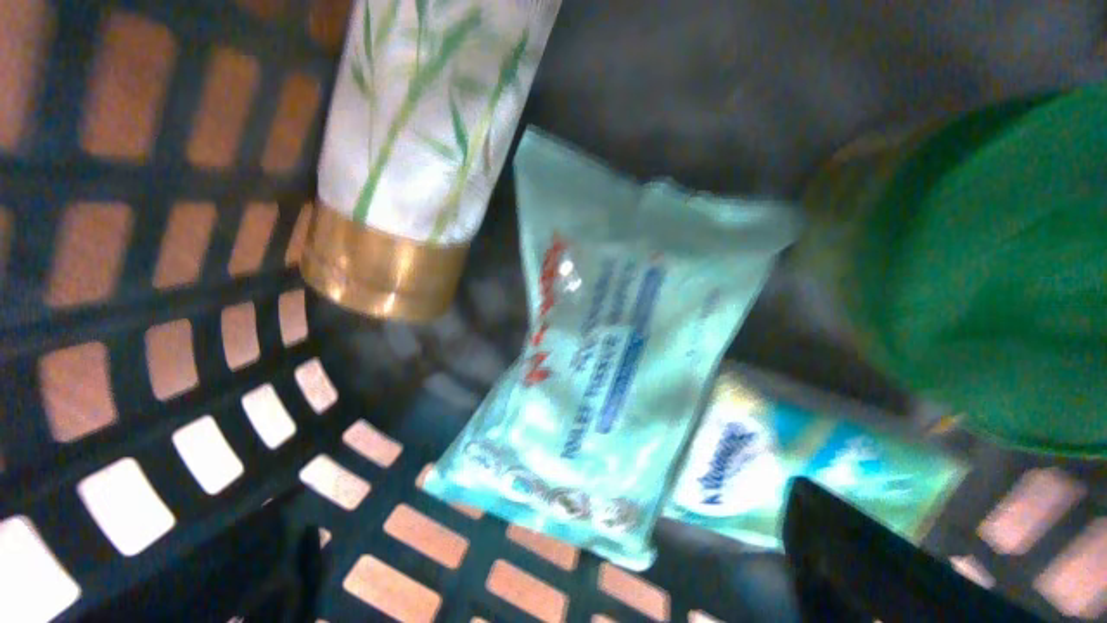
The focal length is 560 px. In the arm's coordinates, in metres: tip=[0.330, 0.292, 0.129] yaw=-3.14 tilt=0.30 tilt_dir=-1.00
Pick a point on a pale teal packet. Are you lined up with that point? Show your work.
Pale teal packet: at (606, 391)
Spot straight below the gripper: (592, 384)
Gap right in the picture ≈ 0.004 m
Gap up in the picture ≈ -0.002 m
Picture right, in the arm's axes = (cos(yaw), sin(yaw)) = (cos(-3.14), sin(-3.14)) = (-1.000, -0.002)
Picture up, in the arm's axes = (-sin(yaw), cos(yaw)) = (0.002, -1.000)
Move = gap right × picture right + gap up × picture up = 0.004 × (-1.000, -0.002) + (-0.002) × (0.002, -1.000) = (-0.004, 0.002) m
Goal = tip + move = (0.330, 0.292) + (-0.004, 0.002) = (0.326, 0.294) m
Distance to move = √((-0.004)² + 0.002²) = 0.004 m
Lined up (within 0.02 m)? 0.004 < 0.02, so yes
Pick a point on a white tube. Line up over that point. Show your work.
White tube: at (424, 141)
Spot straight below the gripper: (592, 384)
Gap right in the picture ≈ -0.043 m
Gap up in the picture ≈ 0.066 m
Picture right, in the arm's axes = (cos(yaw), sin(yaw)) = (cos(-3.14), sin(-3.14)) = (-1.000, -0.002)
Picture up, in the arm's axes = (-sin(yaw), cos(yaw)) = (0.002, -1.000)
Move = gap right × picture right + gap up × picture up = -0.043 × (-1.000, -0.002) + 0.066 × (0.002, -1.000) = (0.043, -0.066) m
Goal = tip + move = (0.330, 0.292) + (0.043, -0.066) = (0.373, 0.226) m
Distance to move = √(0.043² + (-0.066)²) = 0.079 m
Lined up to begin with (within 0.02 m)? 0.079 ≥ 0.02, so no
